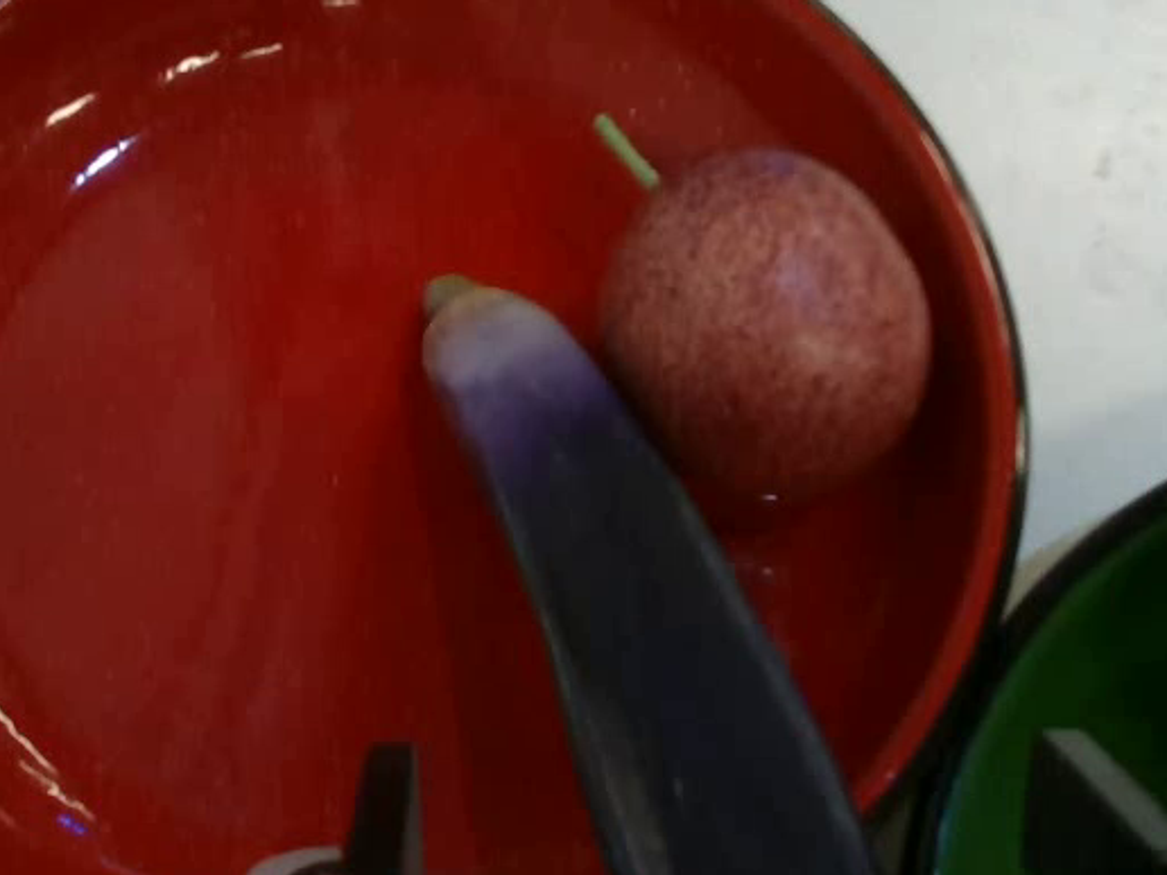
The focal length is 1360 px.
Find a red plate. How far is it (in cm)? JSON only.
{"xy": [148, 451], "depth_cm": 28.9}
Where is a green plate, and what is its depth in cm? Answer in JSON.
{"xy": [1073, 679], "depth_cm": 25.9}
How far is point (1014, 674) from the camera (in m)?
0.245
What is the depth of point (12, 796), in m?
0.258
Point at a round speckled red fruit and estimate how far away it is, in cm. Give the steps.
Pixel: (761, 317)
Edges: (670, 179), (868, 471)
Apparent size = sqrt((868 - 670)**2 + (471 - 179)**2) = 353 px
Physical size ~ 6.5 cm
Depth = focal length * physical size / apparent size = 1360 * 6.5 / 353 = 25.0 cm
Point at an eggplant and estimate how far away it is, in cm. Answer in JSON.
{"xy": [647, 611], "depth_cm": 21.1}
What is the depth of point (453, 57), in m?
0.309
